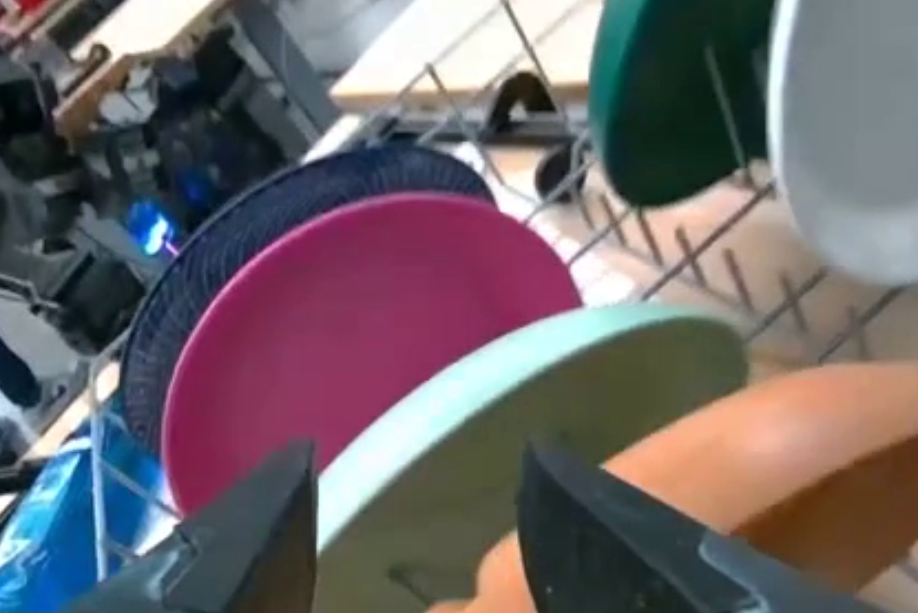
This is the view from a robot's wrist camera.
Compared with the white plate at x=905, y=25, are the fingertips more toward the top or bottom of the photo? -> bottom
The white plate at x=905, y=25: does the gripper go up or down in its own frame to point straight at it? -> up
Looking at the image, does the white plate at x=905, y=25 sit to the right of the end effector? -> yes
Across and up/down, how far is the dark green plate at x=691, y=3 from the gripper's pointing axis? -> 11.3 cm to the right, 8.3 cm up
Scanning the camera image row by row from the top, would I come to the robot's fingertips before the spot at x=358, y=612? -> yes
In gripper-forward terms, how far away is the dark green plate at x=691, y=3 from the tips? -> 19.6 cm
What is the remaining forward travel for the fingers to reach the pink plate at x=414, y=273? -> 17.7 cm
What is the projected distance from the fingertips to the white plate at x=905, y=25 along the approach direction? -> 17.3 cm
